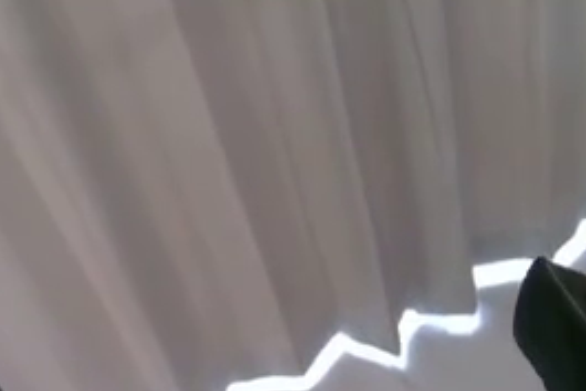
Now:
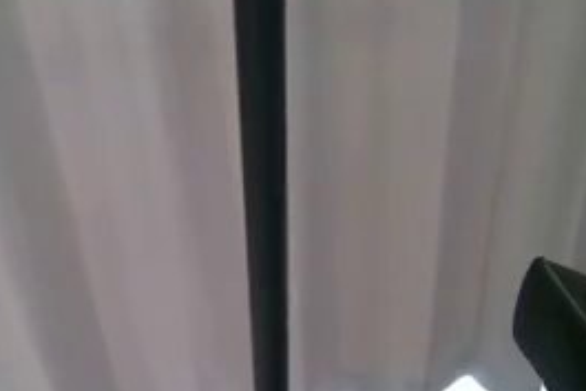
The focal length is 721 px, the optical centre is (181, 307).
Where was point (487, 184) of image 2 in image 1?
[277, 162]
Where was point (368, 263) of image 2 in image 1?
[202, 259]
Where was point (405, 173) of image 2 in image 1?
[201, 173]
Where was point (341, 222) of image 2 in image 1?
[163, 230]
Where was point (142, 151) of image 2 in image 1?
out of view
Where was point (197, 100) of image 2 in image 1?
out of view
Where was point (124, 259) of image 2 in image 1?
out of view
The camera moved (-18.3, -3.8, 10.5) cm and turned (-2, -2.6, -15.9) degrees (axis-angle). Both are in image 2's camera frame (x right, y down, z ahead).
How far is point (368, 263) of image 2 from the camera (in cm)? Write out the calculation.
In image 1: (202, 259)
Lens distortion: small
With the camera's turn undone = (202, 259) rotated by (2, 2.6, 15.9) degrees = (250, 246)
Disparity in x = 250 - 368 = -118 px
Pixels from centre = 250 - 181 = 69 px
Depth = (focal length × move right - pixels from centre × move ahead) / disparity = (721 × (-18.3) - 69 × 10.5) / (-118) = (-13194.3 - 724.5) / (-118) = -13918.8 / (-118) = 118.0 cm
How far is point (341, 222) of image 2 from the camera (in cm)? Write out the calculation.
In image 1: (163, 230)
Lens distortion: small
With the camera's turn undone = (163, 230) rotated by (2, 2.6, 15.9) degrees = (221, 207)
Disparity in x = 221 - 341 = -120 px
Pixels from centre = 221 - 181 = 40 px
Depth = (focal length × move right - pixels from centre × move ahead) / disparity = (721 × (-18.3) - 40 × 10.5) / (-120) = (-13194.3 - 420) / (-120) = -13614.3 / (-120) = 113.5 cm
